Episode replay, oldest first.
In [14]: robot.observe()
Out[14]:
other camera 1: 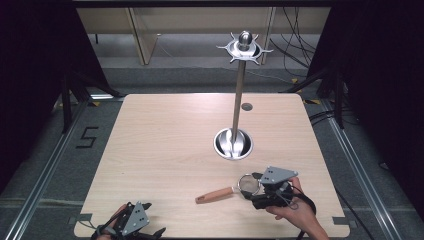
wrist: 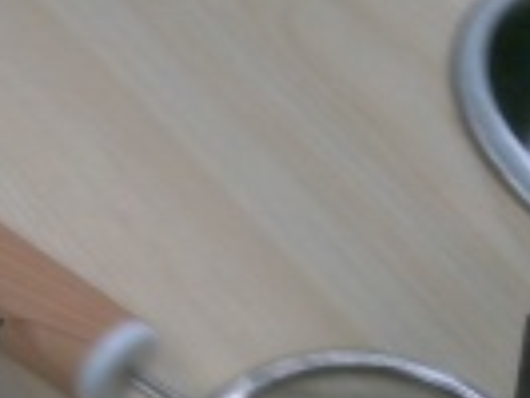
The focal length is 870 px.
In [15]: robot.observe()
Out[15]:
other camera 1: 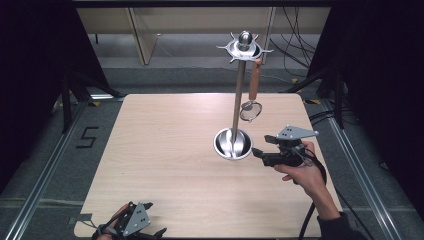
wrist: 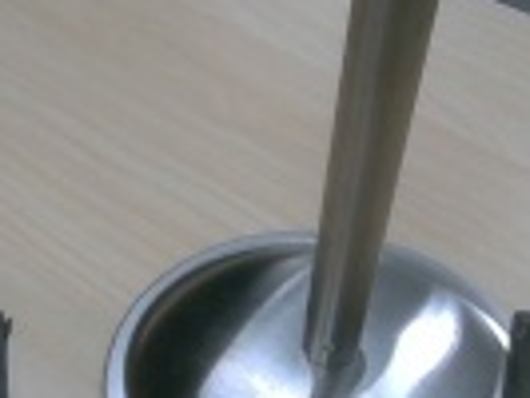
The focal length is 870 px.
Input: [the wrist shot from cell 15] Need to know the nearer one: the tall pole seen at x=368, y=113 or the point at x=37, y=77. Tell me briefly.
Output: The tall pole seen at x=368, y=113 is nearer the lens.
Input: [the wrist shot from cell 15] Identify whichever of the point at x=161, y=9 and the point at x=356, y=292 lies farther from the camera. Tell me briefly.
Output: the point at x=161, y=9
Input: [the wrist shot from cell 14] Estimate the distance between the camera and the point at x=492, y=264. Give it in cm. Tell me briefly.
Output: It's roughly 21.4 centimeters from the lens.
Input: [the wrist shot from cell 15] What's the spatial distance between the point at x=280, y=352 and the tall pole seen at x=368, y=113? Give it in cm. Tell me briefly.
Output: About 11.0 centimeters apart.
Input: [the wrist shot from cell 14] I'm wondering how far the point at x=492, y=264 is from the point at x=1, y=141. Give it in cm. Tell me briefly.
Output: Around 12.6 centimeters.
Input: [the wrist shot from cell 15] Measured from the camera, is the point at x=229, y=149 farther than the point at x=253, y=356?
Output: Yes
